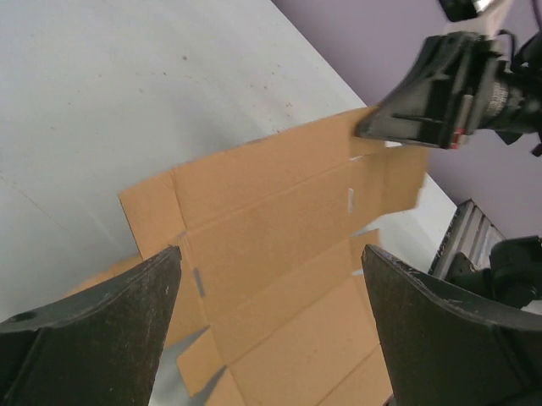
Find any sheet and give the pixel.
(279, 245)

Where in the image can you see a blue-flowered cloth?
This photo doesn't show any blue-flowered cloth.

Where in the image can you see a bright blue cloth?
I don't see a bright blue cloth.

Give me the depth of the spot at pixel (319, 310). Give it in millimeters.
378 mm

